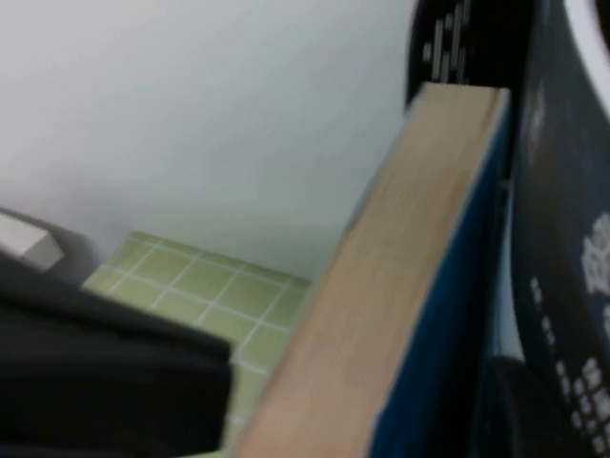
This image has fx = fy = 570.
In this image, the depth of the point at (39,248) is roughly 24.5 inches.
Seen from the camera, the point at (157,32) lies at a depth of 15.4 inches.
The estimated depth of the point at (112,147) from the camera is 19.8 inches.
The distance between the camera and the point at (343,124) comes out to 15.3 inches.
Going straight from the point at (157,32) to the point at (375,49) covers 6.0 inches.
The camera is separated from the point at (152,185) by 20.4 inches.
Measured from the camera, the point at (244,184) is 18.5 inches away.
